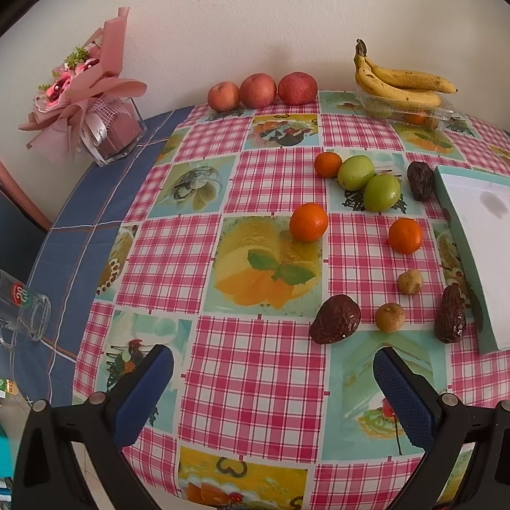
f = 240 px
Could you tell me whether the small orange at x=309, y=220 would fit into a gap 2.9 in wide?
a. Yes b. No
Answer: a
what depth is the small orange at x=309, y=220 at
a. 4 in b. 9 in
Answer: b
